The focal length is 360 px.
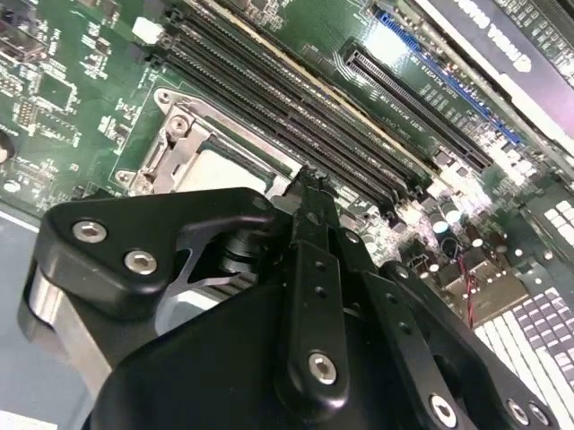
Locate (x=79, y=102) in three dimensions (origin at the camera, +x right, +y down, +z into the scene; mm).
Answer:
(-102, -55, 174)

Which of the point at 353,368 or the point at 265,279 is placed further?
the point at 265,279

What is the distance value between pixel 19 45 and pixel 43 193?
0.290 feet

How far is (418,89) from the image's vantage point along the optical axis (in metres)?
0.162

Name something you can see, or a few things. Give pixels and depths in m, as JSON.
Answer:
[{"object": "cpu", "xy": [229, 165], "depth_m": 0.182}, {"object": "cover", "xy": [180, 144], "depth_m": 0.177}]

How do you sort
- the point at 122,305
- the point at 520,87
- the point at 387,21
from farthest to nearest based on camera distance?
the point at 387,21 > the point at 520,87 > the point at 122,305

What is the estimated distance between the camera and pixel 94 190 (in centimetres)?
20.6

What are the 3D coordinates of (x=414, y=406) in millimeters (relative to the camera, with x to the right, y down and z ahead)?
(23, 34, 62)

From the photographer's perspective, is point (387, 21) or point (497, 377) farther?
point (387, 21)

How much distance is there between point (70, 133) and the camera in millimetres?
184

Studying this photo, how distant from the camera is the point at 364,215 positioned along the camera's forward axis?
20.7 cm

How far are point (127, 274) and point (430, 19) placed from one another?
0.293 ft

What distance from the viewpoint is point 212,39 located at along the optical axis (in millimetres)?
151

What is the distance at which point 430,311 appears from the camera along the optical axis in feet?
0.332

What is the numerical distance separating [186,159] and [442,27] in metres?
0.132

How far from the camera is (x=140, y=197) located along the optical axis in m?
0.087

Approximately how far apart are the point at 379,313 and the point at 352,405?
0.025 m

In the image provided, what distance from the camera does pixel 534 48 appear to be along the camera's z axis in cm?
8.7
